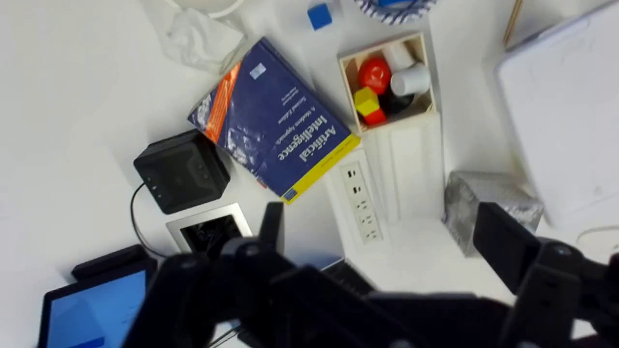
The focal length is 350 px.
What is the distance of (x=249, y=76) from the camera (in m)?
0.59

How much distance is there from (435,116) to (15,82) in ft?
2.46

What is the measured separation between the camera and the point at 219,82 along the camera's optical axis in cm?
59.2

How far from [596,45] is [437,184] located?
0.33 metres

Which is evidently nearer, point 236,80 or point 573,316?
point 573,316

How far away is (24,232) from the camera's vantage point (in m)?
0.75

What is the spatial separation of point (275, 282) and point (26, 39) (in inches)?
28.80

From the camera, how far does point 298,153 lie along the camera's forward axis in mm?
643

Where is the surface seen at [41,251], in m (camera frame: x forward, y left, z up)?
(0.778, 0.594, -0.167)

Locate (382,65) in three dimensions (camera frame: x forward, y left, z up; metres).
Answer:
(0.600, -0.119, 0.187)

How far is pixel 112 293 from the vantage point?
0.75 meters

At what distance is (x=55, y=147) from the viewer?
671 millimetres

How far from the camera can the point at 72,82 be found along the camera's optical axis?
2.029 feet

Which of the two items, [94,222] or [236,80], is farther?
[94,222]

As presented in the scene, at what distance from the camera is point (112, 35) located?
23.08 inches

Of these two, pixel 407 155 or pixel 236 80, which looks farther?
pixel 407 155

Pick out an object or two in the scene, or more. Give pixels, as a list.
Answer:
- dark cable (131, 213)

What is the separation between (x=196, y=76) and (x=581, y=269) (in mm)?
618
